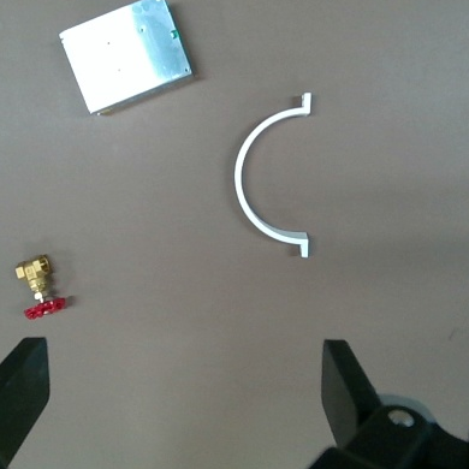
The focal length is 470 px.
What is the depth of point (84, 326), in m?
0.618
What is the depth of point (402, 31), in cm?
56.6
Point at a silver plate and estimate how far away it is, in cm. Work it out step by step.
Pixel: (126, 54)
Endpoints: (75, 74), (177, 34)
Span in pixels = sqrt((177 - 75)^2 + (74 - 34)^2) = 110 px
Real span: about 12.8 cm
Depth = focal length * real span / span in pixels = 470 * 12.8 / 110 = 54.7 cm
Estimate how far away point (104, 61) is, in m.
0.543
